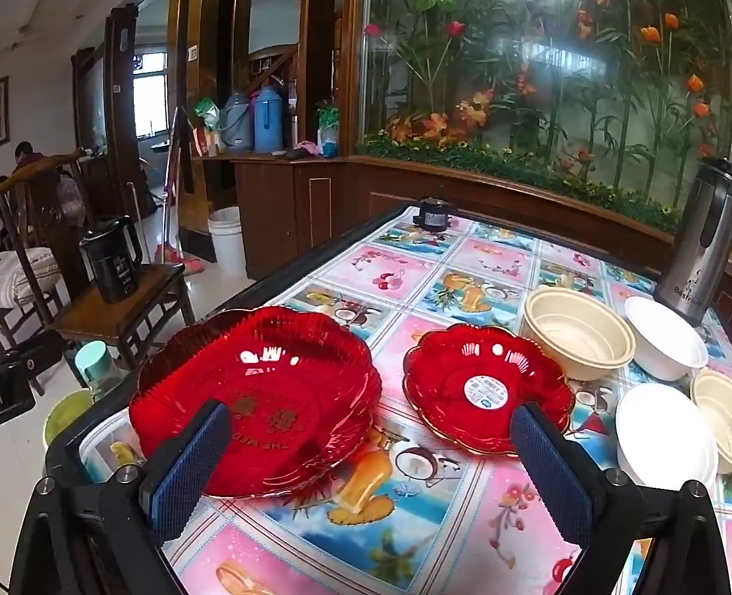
* **depth at the point at [612, 406]:** 268 mm.
* **real distance the point at [612, 406] to the point at [350, 303]:** 328 mm.
* **the point at [210, 292] depth:** 1779 mm.
* **point-to-point distance the point at [510, 308]–the point at [405, 196]:** 1094 mm.
